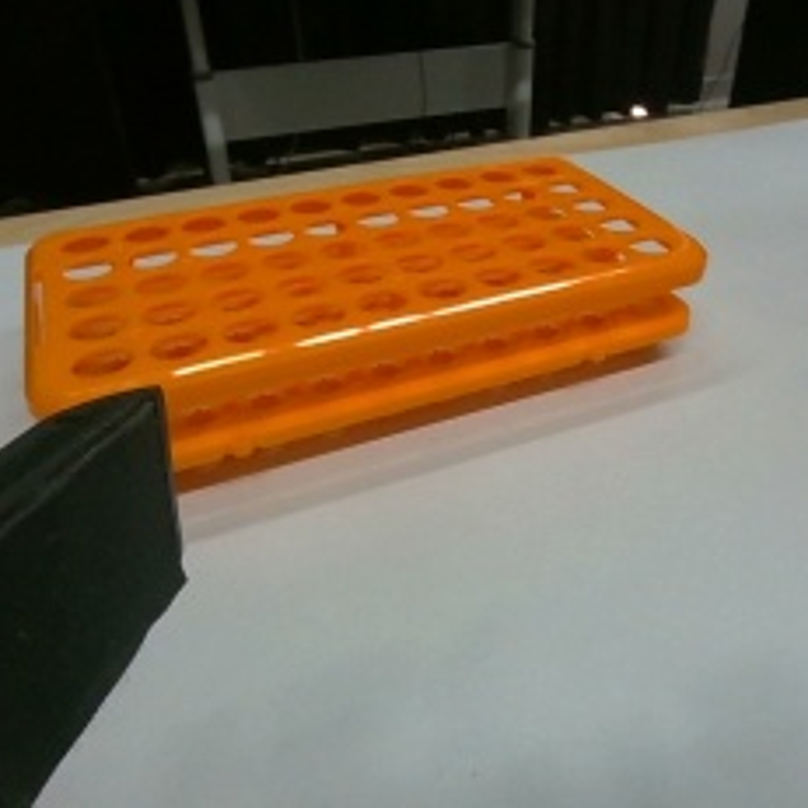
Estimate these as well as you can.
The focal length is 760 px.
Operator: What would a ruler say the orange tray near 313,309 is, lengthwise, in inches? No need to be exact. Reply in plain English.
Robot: In real life, the orange tray near 313,309 is about 9 in long.
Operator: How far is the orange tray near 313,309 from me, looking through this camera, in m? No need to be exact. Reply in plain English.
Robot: Seen from the camera, the orange tray near 313,309 lies at a depth of 0.26 m.
